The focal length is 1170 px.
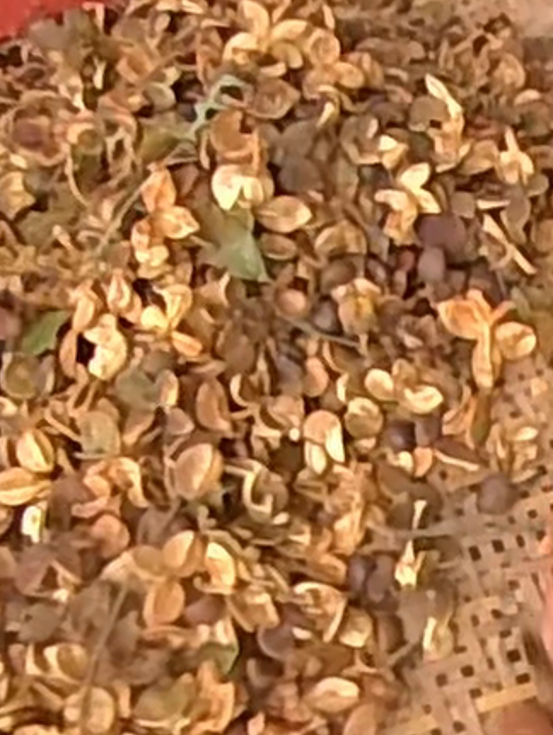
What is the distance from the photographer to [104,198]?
0.585m

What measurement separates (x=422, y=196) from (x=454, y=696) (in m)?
0.252

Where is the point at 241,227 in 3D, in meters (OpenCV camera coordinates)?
(-0.016, -0.068, 0.573)

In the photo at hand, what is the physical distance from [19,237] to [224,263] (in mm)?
140

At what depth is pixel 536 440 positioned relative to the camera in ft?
1.862

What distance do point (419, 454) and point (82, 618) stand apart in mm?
173

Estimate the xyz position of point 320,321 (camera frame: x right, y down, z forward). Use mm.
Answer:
(22, -23, 580)

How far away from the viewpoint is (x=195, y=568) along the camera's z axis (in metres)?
0.526

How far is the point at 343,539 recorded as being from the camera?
0.540m

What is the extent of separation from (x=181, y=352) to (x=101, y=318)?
50 millimetres

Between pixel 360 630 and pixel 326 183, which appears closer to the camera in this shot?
pixel 360 630

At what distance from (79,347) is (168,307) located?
0.187 ft

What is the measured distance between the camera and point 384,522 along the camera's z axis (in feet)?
1.746

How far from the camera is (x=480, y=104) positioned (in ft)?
2.169

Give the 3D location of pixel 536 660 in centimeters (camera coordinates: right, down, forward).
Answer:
(11.4, 12.9, 50.8)

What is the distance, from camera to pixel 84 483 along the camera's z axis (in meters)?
0.553

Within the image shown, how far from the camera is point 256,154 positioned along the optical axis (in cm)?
56.3

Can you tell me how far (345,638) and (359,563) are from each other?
34 millimetres

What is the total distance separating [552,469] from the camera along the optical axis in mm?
559
